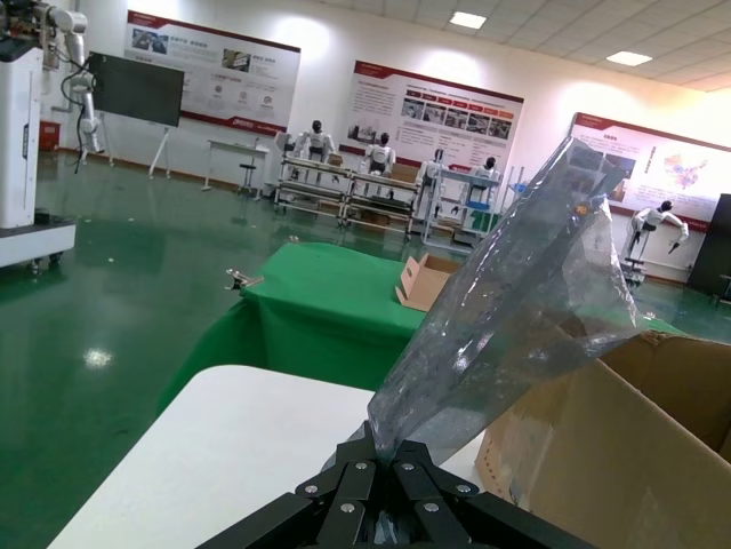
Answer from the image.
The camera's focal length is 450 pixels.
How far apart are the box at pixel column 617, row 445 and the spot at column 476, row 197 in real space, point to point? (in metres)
Roughly 7.83 meters.

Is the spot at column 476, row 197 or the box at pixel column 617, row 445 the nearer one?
The box at pixel column 617, row 445.

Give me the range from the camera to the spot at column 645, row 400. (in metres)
Roughly 0.22 meters.

